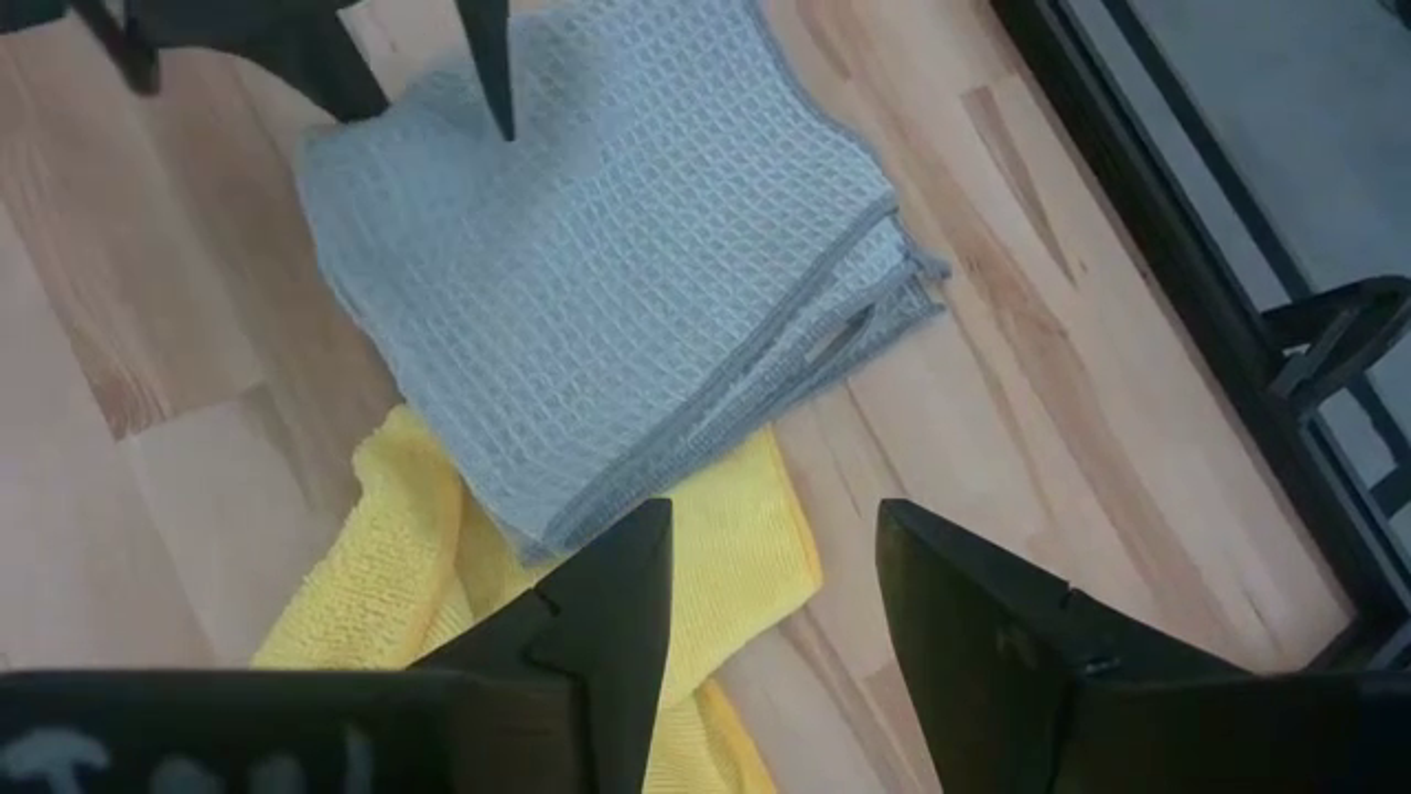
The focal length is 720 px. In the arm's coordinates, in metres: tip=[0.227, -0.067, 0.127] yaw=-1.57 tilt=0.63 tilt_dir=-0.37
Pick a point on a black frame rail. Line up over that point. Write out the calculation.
Black frame rail: at (1235, 287)
Spot straight below the gripper: (634, 542)
Gap right in the picture ≈ 0.272 m
Gap up in the picture ≈ 0.116 m
Picture right, in the arm's axes = (cos(yaw), sin(yaw)) = (cos(-1.57), sin(-1.57)) = (0.001, -1.000)
Picture up, in the arm's axes = (-sin(yaw), cos(yaw)) = (1.000, 0.001)
Move = gap right × picture right + gap up × picture up = 0.272 × (0.001, -1.000) + 0.116 × (1.000, 0.001) = (0.116, -0.272) m
New position = tip + move = (0.227, -0.067) + (0.116, -0.272) = (0.343, -0.339) m
Distance to move = √(0.116² + (-0.272)²) = 0.296 m
Lined up to begin with (within 0.02 m)? 0.296 ≥ 0.02, so no
